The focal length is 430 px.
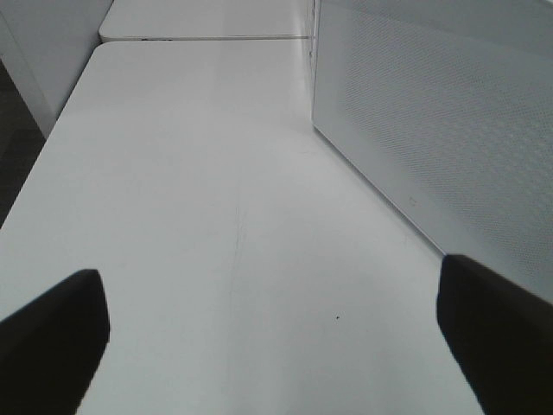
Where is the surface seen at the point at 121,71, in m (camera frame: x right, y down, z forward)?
(-0.231, -0.177, 0.647)

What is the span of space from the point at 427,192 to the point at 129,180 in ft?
1.062

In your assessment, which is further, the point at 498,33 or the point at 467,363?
the point at 498,33

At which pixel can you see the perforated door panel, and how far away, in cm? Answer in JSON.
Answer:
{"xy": [431, 130], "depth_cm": 35.8}

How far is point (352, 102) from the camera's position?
1.486ft

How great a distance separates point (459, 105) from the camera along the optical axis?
1.053 ft

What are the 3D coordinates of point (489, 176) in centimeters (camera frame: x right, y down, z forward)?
(16.0, -0.9, 32.1)

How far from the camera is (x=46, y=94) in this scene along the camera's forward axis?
22.10 inches

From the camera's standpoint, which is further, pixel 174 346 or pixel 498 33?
pixel 174 346

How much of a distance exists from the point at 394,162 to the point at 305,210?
0.104 metres

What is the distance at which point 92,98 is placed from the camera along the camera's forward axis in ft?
1.980

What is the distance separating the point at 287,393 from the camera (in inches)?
13.04

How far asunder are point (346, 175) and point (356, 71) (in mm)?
119

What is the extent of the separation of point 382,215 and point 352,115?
4.40 inches

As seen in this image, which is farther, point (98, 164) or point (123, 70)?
point (123, 70)

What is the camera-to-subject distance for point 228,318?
1.230 feet

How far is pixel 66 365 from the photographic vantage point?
99 millimetres

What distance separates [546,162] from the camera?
0.903 feet
